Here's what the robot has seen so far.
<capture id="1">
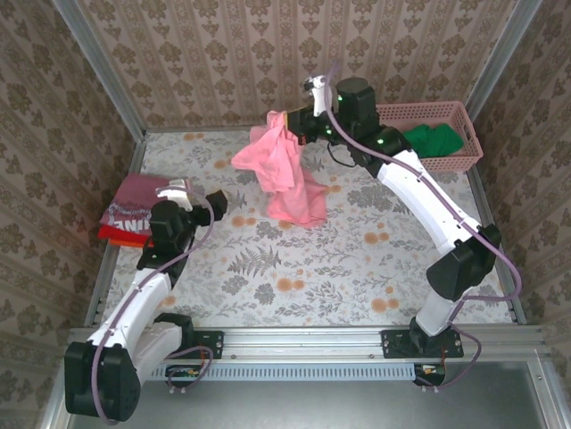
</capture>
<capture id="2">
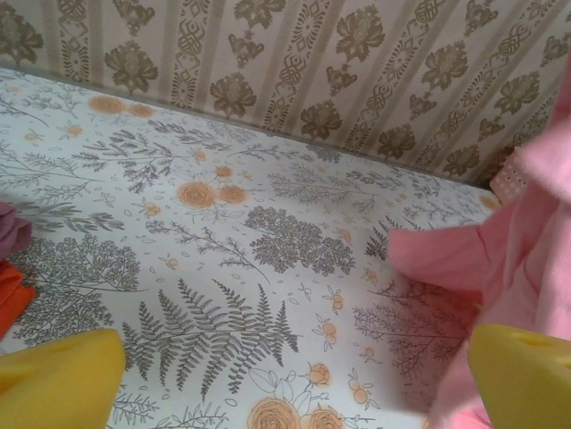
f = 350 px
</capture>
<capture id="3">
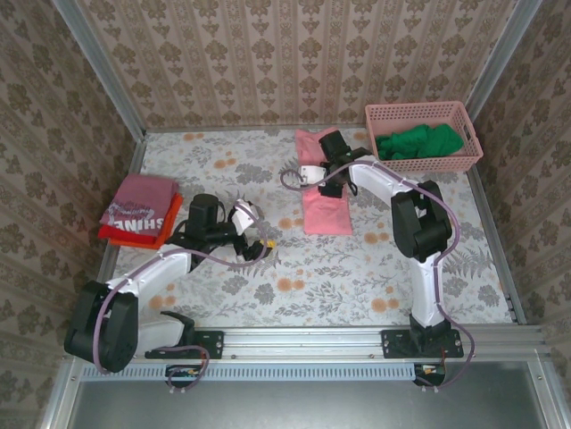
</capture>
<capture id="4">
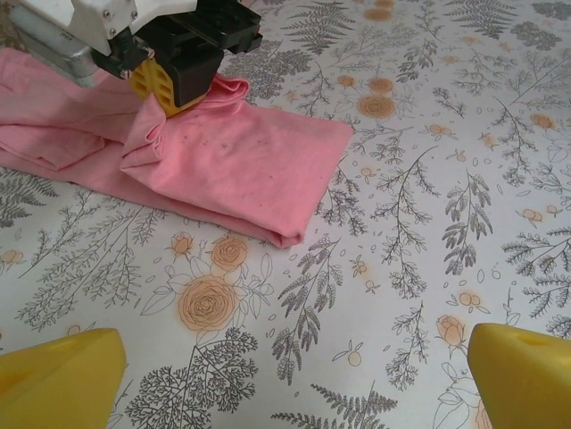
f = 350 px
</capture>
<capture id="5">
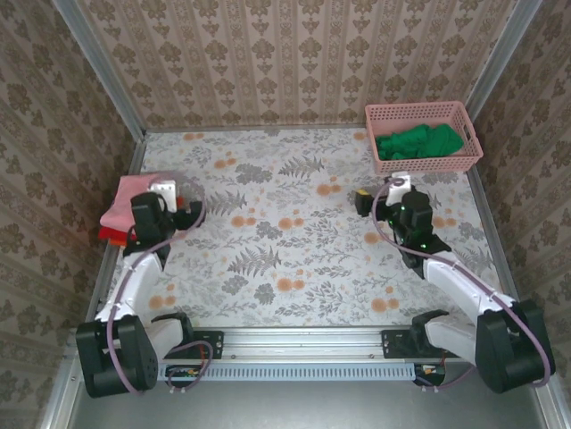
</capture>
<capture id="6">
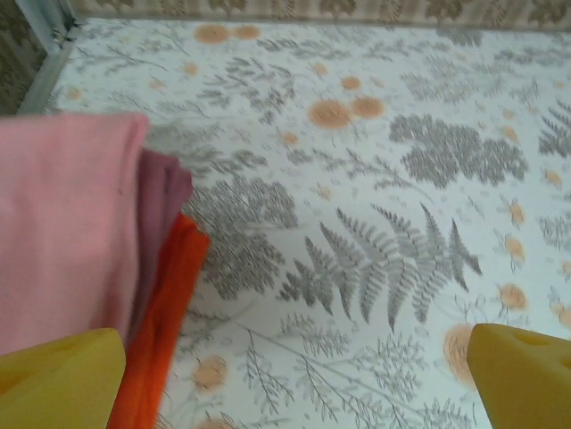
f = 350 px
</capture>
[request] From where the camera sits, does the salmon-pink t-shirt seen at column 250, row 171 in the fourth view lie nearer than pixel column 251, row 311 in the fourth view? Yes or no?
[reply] No.
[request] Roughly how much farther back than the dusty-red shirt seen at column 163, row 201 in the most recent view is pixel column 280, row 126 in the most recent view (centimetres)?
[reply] 13.1 centimetres.
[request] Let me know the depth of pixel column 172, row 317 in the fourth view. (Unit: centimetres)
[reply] Close to 23.3 centimetres.
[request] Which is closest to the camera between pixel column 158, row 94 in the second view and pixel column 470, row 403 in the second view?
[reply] I'd say pixel column 470, row 403 in the second view.
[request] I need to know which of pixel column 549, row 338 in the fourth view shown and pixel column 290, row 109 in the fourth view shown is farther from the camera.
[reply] The more distant is pixel column 290, row 109 in the fourth view shown.
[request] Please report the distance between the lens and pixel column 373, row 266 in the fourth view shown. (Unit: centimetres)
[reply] It's roughly 25.0 centimetres from the lens.
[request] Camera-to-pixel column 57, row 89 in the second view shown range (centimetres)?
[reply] Roughly 42.4 centimetres.
